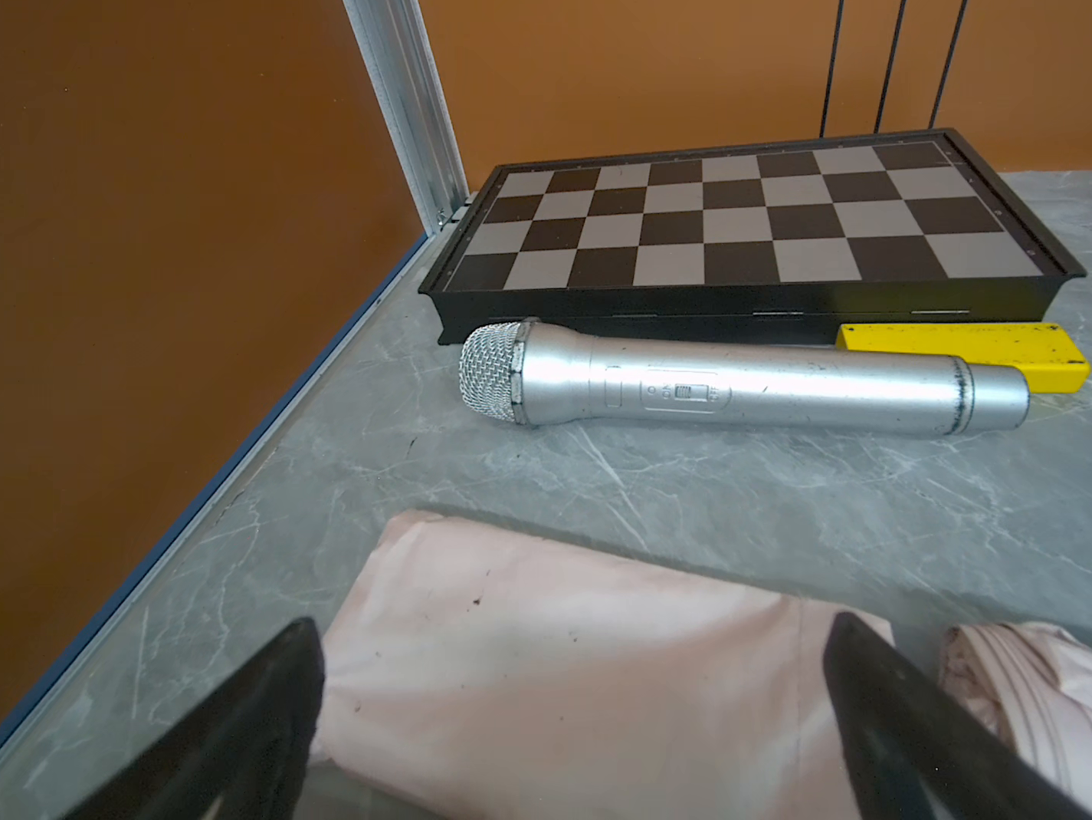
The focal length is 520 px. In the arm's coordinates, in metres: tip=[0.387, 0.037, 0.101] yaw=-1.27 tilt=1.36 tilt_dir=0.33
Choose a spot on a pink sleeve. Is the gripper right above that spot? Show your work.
Pink sleeve: at (573, 665)
Spot straight below the gripper: (607, 760)
Offset right in the image ≈ -0.010 m
Offset up in the image ≈ 0.025 m
Image right, in the arm's axes = (cos(yaw), sin(yaw)) = (cos(-1.27), sin(-1.27)) = (0.296, -0.955)
Image up, in the arm's axes = (-sin(yaw), cos(yaw)) = (0.955, 0.296)
Move = offset right × image right + offset up × image up = -0.010 × (0.296, -0.955) + 0.025 × (0.955, 0.296) = (0.021, 0.017) m
Goal = tip + move = (0.387, 0.037) + (0.021, 0.017) = (0.408, 0.054) m
Distance to move = √(0.021² + 0.017²) = 0.027 m
Lined up (within 0.02 m)? 0.027 ≥ 0.02, so no
